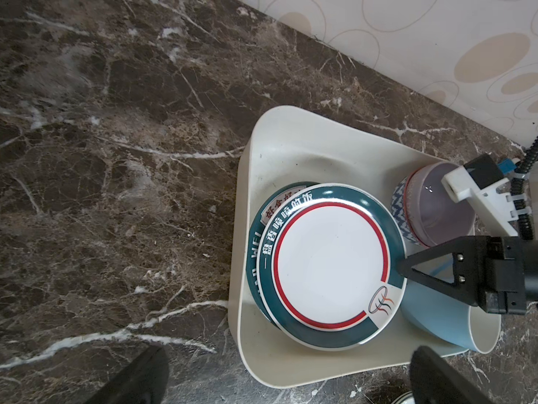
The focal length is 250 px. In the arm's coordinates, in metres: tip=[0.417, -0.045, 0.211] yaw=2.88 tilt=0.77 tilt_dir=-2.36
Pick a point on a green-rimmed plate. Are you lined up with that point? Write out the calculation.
Green-rimmed plate: at (332, 246)
Spot straight below the gripper: (206, 301)
Offset right in the image ≈ 0.133 m
Offset up in the image ≈ 0.055 m
Image right, in the arm's axes = (cos(yaw), sin(yaw)) = (cos(2.88), sin(2.88)) = (-0.966, 0.259)
Image up, in the arm's axes = (-sin(yaw), cos(yaw)) = (-0.259, -0.966)
Move = offset right × image right + offset up × image up = 0.133 × (-0.966, 0.259) + 0.055 × (-0.259, -0.966) = (-0.143, -0.019) m
New position = tip + move = (0.417, -0.045) + (-0.143, -0.019) = (0.274, -0.064) m
Length of the move = √((-0.143)² + (-0.019)²) = 0.144 m
Lined up (within 0.02 m)? 0.144 ≥ 0.02, so no
